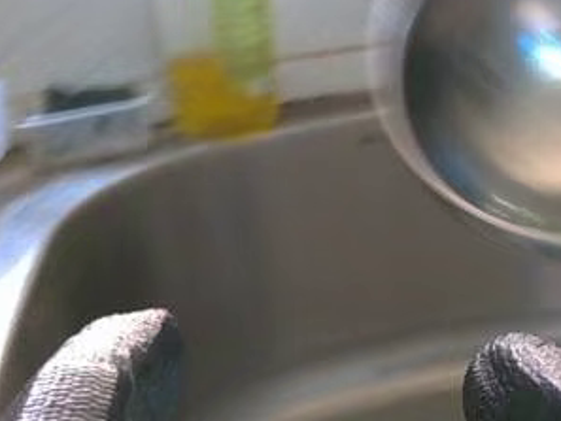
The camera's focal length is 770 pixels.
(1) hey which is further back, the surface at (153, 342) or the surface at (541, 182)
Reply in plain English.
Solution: Looks like the surface at (541, 182).
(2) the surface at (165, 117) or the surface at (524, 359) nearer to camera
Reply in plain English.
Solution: The surface at (524, 359) is nearer.
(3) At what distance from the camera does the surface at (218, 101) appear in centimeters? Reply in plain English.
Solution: The surface at (218, 101) sits about 49.3 cm away.
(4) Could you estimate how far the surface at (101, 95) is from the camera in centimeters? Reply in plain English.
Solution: It's 52.7 cm away.
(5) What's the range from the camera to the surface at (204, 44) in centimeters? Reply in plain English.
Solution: Estimated at 48.4 cm.
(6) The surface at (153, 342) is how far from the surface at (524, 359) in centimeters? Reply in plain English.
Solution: Roughly 4.4 cm in a straight line.
